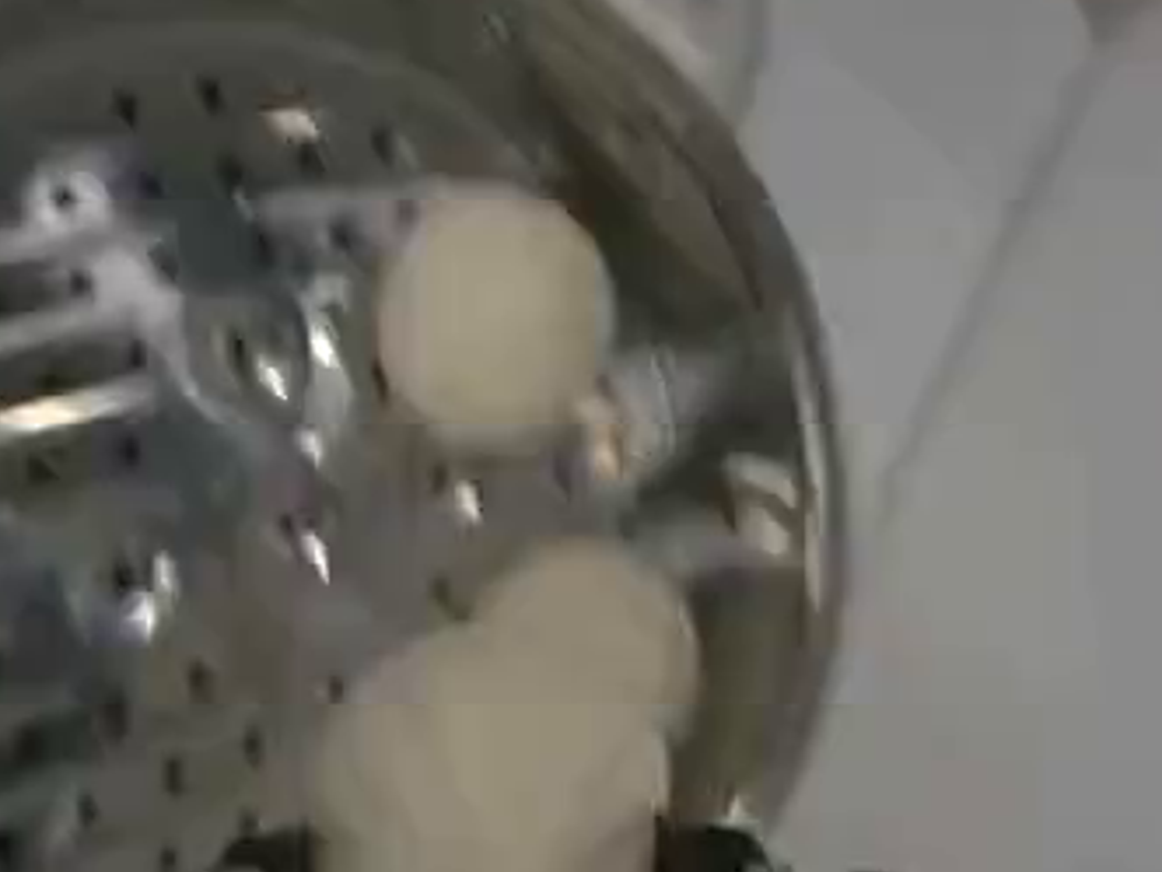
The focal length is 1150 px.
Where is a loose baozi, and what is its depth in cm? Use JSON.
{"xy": [495, 302], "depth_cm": 31.5}
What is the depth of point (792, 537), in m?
0.342
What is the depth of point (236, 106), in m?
0.334
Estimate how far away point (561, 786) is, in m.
0.198
